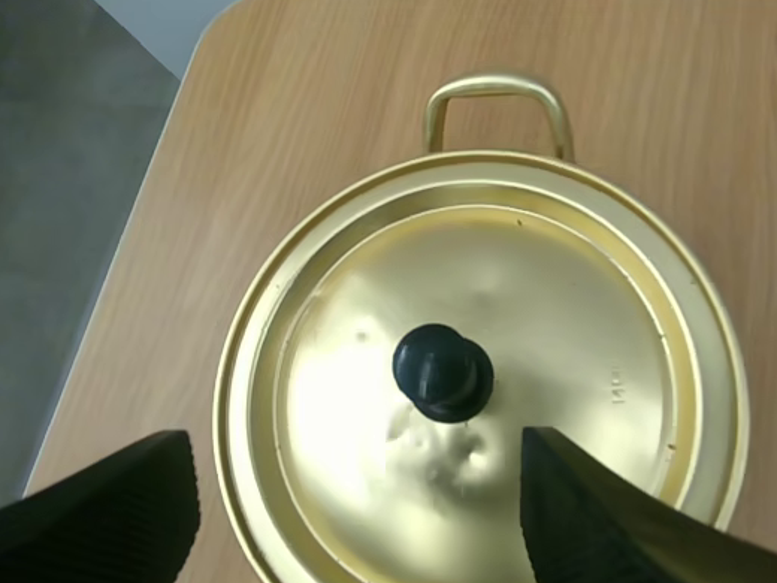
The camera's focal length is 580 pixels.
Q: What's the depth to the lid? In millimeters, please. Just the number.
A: 186
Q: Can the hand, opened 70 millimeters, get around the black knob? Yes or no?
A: Yes
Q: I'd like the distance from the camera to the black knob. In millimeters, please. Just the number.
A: 161
